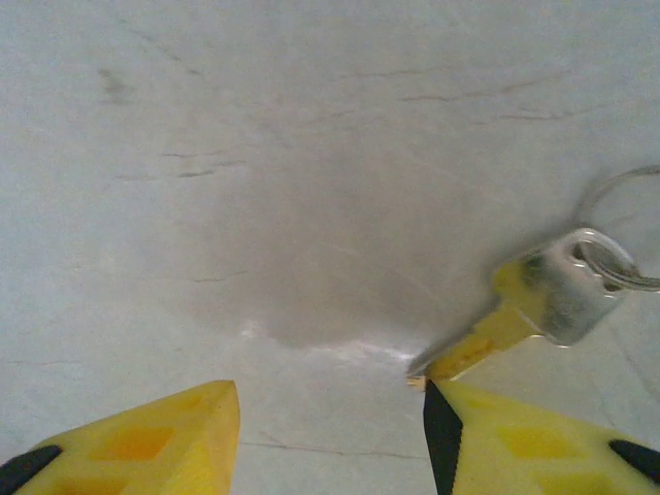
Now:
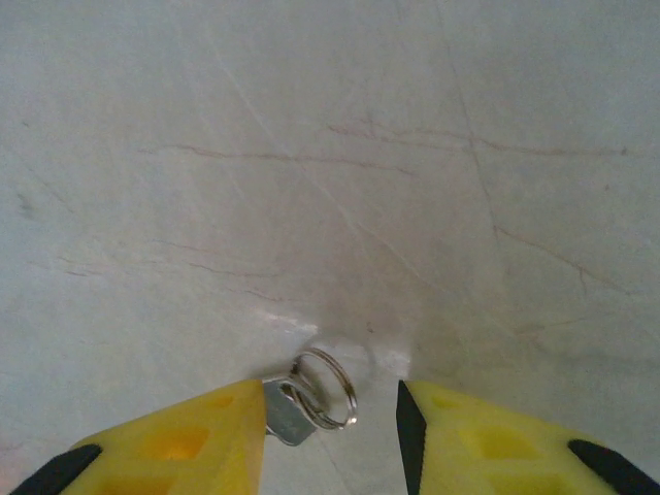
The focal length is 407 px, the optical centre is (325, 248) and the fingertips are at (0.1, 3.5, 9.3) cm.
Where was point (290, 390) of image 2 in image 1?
[582, 253]
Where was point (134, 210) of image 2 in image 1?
[306, 36]
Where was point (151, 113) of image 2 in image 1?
out of view
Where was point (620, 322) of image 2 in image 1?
out of view
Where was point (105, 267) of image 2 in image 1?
[249, 148]
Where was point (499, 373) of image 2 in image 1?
out of view
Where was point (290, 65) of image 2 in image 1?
out of view
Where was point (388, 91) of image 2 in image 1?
out of view
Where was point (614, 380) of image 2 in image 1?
out of view
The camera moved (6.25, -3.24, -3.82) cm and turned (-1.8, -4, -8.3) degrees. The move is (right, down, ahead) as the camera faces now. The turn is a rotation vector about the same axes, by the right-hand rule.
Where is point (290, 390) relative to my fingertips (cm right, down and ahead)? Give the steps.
In image 1: (582, 253)
Lens distortion: small
Corrected for the turn = (582, 253) rotated by (1.8, 4, 8.3) degrees = (620, 281)
Disparity in x = 620 - 290 = 330 px
Pixels from centre = 620 - 325 = 295 px
Depth = (focal length × move right - pixels from centre × move ahead) / disparity = (407 × 6.25 - 295 × (-3.82)) / 330 = (2543.75 - (-1126.9)) / 330 = 3670.65 / 330 = 11.1 cm
Right of the camera = (x - centre x) × depth / focal length = (290 - 325) × 11.1 / 407 = -1.0 cm
Down from the camera = (y - centre y) × depth / focal length = (390 - 248) × 11.1 / 407 = 3.9 cm
Offset = (right, down, depth) - fingertips = (-1.0, 3.9, 11.1) - (0.1, 3.5, 9.3) = (-1.1, 0.4, 1.8) cm
If I closed now, would that point be between the fingertips? maybe
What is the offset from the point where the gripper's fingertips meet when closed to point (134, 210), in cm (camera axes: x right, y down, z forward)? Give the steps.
In image 1: (306, 36)
Lens distortion: small
Corrected for the turn = (306, 36) rotated by (1.8, 4, 8.3) degrees = (367, 21)
Disparity in x = 367 - 134 = 233 px
Pixels from centre = 367 - 325 = 42 px
Depth = (focal length × move right - pixels from centre × move ahead) / disparity = (407 × 6.25 - 42 × (-3.82)) / 233 = (2543.75 - (-160.44)) / 233 = 2704.19 / 233 = 11.6 cm
Right of the camera = (x - centre x) × depth / focal length = (134 - 325) × 11.6 / 407 = -5.4 cm
Down from the camera = (y - centre y) × depth / focal length = (210 - 248) × 11.6 / 407 = -1.1 cm
Offset = (right, down, depth) - fingertips = (-5.4, -1.1, 11.6) - (0.1, 3.5, 9.3) = (-5.5, -4.6, 2.3) cm
If I closed now, would that point be between the fingertips? no
